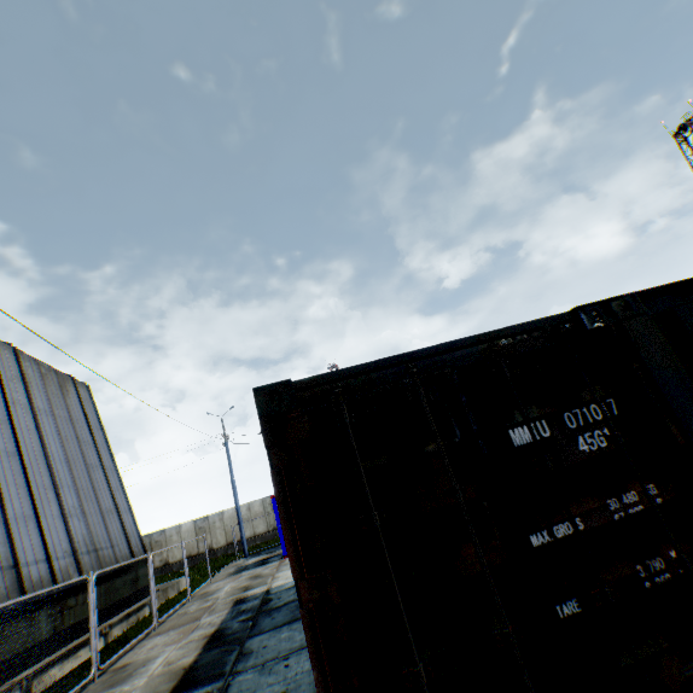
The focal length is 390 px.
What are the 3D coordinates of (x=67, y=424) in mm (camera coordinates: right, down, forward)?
(-12410, 3463, 17172)

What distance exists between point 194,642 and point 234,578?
9308 millimetres

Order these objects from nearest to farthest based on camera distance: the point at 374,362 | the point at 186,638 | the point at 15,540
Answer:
the point at 374,362 < the point at 186,638 < the point at 15,540

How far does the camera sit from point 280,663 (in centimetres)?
649

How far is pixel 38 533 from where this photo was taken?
12278 mm

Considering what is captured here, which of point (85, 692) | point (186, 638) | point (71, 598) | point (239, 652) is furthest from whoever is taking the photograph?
point (71, 598)

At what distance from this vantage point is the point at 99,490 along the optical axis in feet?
56.5

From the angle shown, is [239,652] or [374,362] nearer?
[374,362]

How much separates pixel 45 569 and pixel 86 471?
5.63m

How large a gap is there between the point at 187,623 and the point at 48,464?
795 centimetres

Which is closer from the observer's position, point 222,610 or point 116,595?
point 222,610

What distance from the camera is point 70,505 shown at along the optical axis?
14.6 meters

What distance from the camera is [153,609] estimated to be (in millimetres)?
12351

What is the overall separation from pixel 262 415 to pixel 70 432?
62.9 feet

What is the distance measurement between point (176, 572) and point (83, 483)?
59.5ft

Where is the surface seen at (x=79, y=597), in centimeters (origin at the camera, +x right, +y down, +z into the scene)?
(-883, 828, 1288)

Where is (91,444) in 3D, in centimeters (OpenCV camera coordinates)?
(-1217, 470, 1846)

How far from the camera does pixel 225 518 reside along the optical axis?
114ft

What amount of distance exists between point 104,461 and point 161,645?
11535 millimetres

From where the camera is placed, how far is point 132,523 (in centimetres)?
1879

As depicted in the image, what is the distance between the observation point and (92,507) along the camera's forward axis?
16.0 m

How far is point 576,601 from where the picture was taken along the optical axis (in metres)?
2.18

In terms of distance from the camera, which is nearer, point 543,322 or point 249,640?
point 543,322
